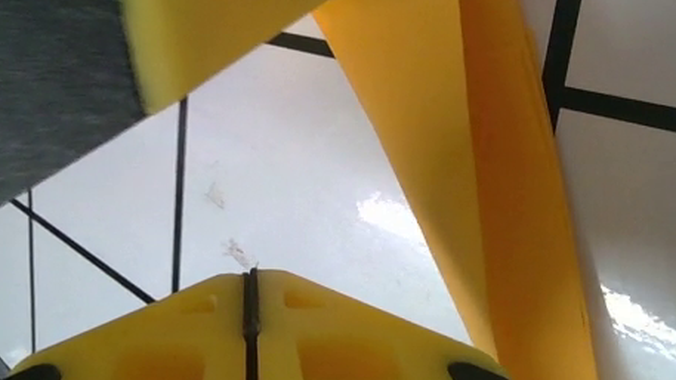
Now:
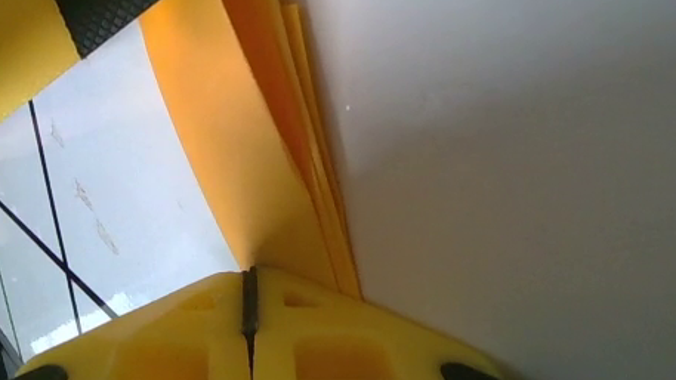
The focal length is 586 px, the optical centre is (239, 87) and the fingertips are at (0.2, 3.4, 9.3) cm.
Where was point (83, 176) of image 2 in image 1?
[246, 238]
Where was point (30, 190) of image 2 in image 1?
[144, 240]
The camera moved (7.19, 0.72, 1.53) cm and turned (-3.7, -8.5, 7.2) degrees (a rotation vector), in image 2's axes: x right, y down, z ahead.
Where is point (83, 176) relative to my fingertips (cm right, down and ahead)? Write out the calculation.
Match in image 1: (246, 238)
Lens distortion: small
Without the rotation = (246, 238) rotated by (3.7, 8.5, -7.2) degrees = (349, 193)
Parallax in x = 349 − 83 = 266 px
Pixels from centre = 349 − 239 = 110 px
Depth = (focal length × move right − pixels from centre × move ahead) ÷ parallax = (586 × 7.19 − 110 × 1.53) ÷ 266 = (4213.34 − 168.3) ÷ 266 = 4045.04 ÷ 266 = 15.2 cm
Right of the camera = (x − centre x) × depth ÷ focal length = (83 − 239) × 15.2 ÷ 586 = -4.0 cm
Down from the camera = (y − centre y) × depth ÷ focal length = (176 − 87) × 15.2 ÷ 586 = 2.3 cm
From the fingertips = (right, down, depth) − fingertips = (-4.0, 2.3, 15.2) − (0.2, 3.4, 9.3) = (-4.2, -1.1, 5.9) cm
Would closing now pinch that exact spot? no
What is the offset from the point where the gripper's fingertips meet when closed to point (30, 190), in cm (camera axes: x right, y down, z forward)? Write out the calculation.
Match in image 1: (144, 240)
Lens distortion: small
Without the rotation = (144, 240) rotated by (3.7, 8.5, -7.2) degrees = (249, 204)
Parallax in x = 249 − 30 = 219 px
Pixels from centre = 249 − 239 = 10 px
Depth = (focal length × move right − pixels from centre × move ahead) ÷ parallax = (586 × 7.19 − 10 × 1.53) ÷ 219 = (4213.34 − 15.3) ÷ 219 = 4198.04 ÷ 219 = 19.2 cm
Right of the camera = (x − centre x) × depth ÷ focal length = (30 − 239) × 19.2 ÷ 586 = -6.8 cm
Down from the camera = (y − centre y) × depth ÷ focal length = (190 − 87) × 19.2 ÷ 586 = 3.4 cm
From the fingertips = (right, down, depth) − fingertips = (-6.8, 3.4, 19.2) − (0.2, 3.4, 9.3) = (-7.0, 0.0, 9.9) cm
Would closing now pinch that exact spot? no
